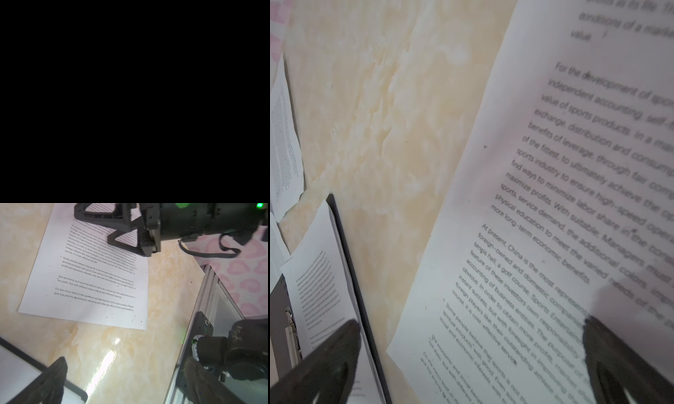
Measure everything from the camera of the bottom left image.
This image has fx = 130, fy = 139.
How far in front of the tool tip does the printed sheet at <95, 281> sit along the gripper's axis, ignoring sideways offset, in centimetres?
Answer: Approximately 15.1 centimetres.
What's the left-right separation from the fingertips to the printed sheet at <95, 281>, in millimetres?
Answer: Left 51 millimetres.
